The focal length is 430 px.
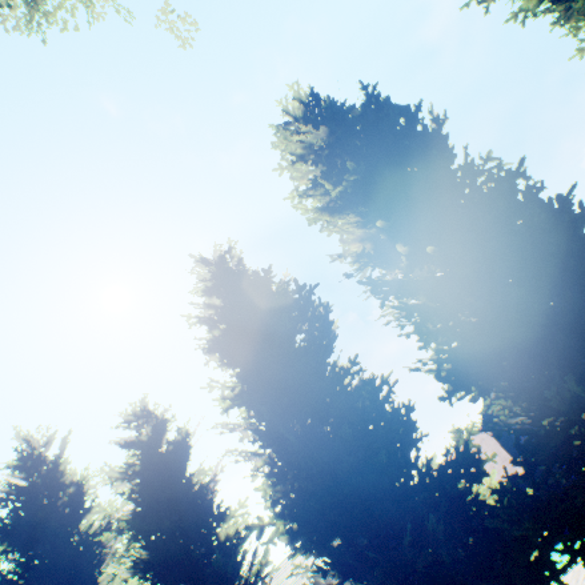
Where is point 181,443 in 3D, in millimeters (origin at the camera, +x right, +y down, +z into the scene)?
(-3080, 4220, 12428)

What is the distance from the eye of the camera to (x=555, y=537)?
18.5ft

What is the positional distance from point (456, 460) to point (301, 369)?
3.46 metres

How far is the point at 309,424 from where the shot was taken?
10.1 m

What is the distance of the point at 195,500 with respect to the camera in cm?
1116

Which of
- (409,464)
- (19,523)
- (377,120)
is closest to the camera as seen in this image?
(377,120)

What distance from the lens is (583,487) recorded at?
5758mm

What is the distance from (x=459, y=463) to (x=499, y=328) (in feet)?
8.35

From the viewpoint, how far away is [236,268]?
13130 mm

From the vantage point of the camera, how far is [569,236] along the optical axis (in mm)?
5926

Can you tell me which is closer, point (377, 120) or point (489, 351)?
point (489, 351)

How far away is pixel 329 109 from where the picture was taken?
890cm

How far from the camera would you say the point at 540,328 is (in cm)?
602

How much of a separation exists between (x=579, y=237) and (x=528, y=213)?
1204mm

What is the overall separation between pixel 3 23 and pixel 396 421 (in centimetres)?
1105

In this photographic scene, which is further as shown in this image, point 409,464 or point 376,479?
point 409,464

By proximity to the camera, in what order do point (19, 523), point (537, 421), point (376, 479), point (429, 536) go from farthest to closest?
point (19, 523) > point (376, 479) > point (429, 536) > point (537, 421)

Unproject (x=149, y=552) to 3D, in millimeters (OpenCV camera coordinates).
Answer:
(-3459, 6351, 10961)

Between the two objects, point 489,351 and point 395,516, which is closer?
point 489,351

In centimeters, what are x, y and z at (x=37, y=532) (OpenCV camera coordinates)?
(-801, 756, 1429)

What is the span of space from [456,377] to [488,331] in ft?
3.23

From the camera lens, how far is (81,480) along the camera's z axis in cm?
1591

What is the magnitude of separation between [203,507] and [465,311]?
8.49 meters
